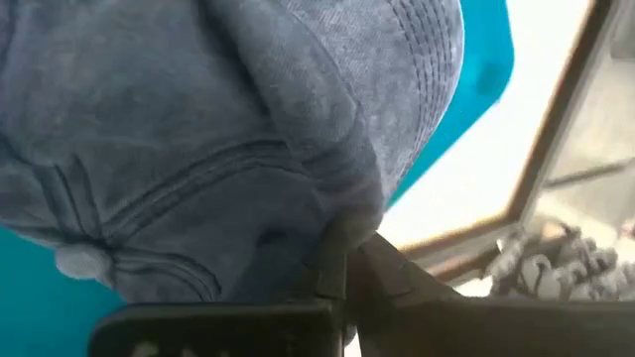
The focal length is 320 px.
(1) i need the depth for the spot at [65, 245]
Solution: The depth of the spot at [65, 245] is 11.4 cm.
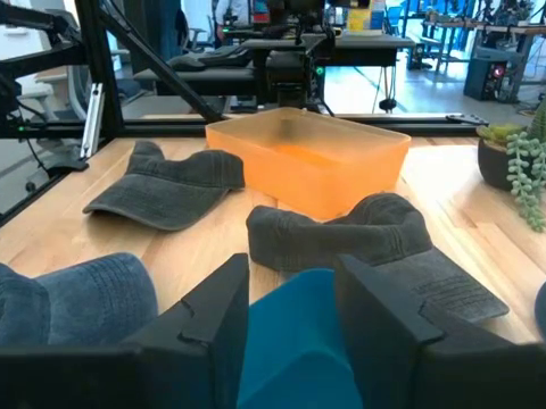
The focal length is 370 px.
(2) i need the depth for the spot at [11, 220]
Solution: The depth of the spot at [11, 220] is 45.0 cm.
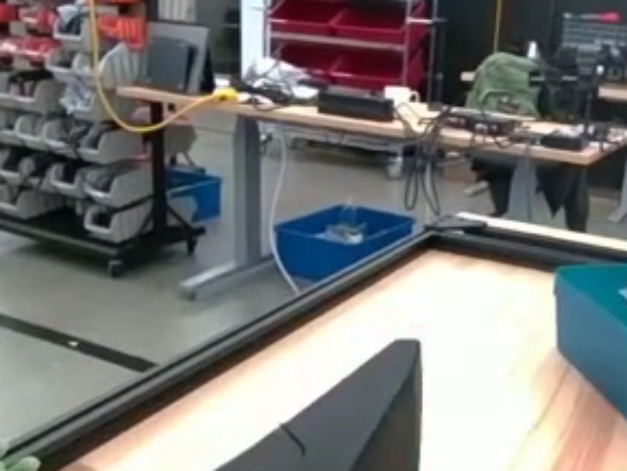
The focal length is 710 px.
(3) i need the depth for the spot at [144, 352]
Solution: The depth of the spot at [144, 352] is 256.6 cm.
